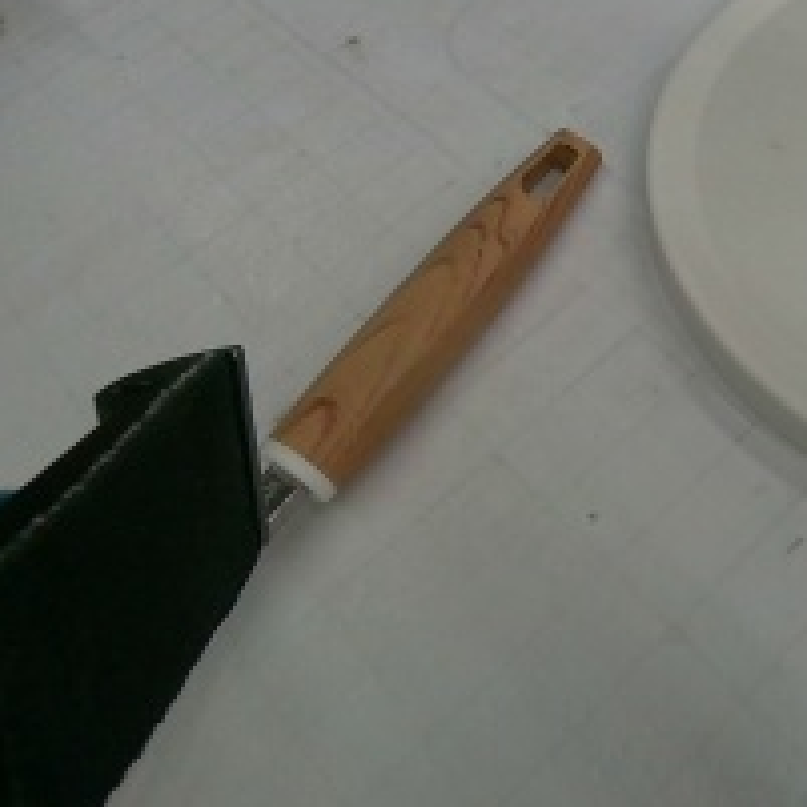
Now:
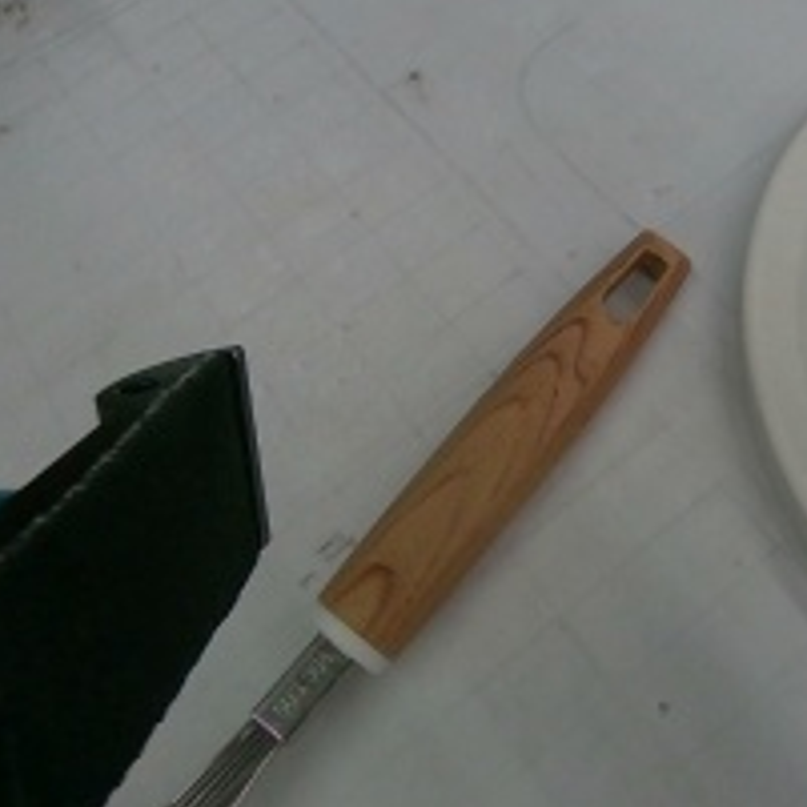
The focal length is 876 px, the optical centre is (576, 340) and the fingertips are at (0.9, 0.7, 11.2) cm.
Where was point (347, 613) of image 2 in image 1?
[297, 440]
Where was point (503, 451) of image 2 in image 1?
[434, 302]
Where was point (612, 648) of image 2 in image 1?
[543, 472]
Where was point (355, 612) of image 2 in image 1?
[303, 438]
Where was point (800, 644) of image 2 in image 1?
[717, 450]
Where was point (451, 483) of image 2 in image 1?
[387, 330]
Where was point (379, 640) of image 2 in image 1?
[326, 464]
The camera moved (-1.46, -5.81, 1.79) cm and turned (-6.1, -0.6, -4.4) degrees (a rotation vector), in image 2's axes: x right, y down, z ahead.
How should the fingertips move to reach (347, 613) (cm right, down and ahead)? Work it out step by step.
Match in image 1: (297, 440)
Lens distortion: small
Corrected for the turn = (297, 440) rotated by (6.1, 0.6, 4.4) degrees = (305, 325)
Disparity in y = 325 - 613 = -288 px
Pixels from centre = 325 - 340 = -15 px
Depth = (focal length * move down - pixels from centre * move ahead) / disparity = (876 * (-5.81) - (-15) * 1.79) / (-288) = (-5089.56 - (-26.85)) / (-288) = -5062.71 / (-288) = 17.6 cm
Right of the camera = (x - centre x) * depth / focal length = (347 - 576) * 17.6 / 876 = -4.6 cm
Down from the camera = (y - centre y) * depth / focal length = (613 - 340) * 17.6 / 876 = 5.5 cm
Offset = (right, down, depth) - fingertips = (-4.6, 5.5, 17.6) - (0.9, 0.7, 11.2) = (-5.5, 4.8, 6.4) cm
Is that point where the fingertips would close? no
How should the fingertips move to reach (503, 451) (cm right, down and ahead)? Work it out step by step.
Match in image 1: (434, 302)
Lens distortion: small
Corrected for the turn = (434, 302) rotated by (6.1, 0.6, 4.4) degrees = (449, 197)
Disparity in y = 197 - 451 = -254 px
Pixels from centre = 197 - 340 = -143 px
Depth = (focal length * move down - pixels from centre * move ahead) / disparity = (876 * (-5.81) - (-143) * 1.79) / (-254) = (-5089.56 - (-255.97)) / (-254) = -4833.59 / (-254) = 19.0 cm
Right of the camera = (x - centre x) * depth / focal length = (503 - 576) * 19.0 / 876 = -1.6 cm
Down from the camera = (y - centre y) * depth / focal length = (451 - 340) * 19.0 / 876 = 2.4 cm
Offset = (right, down, depth) - fingertips = (-1.6, 2.4, 19.0) - (0.9, 0.7, 11.2) = (-2.5, 1.7, 7.8) cm
Is that point where the fingertips would close? no
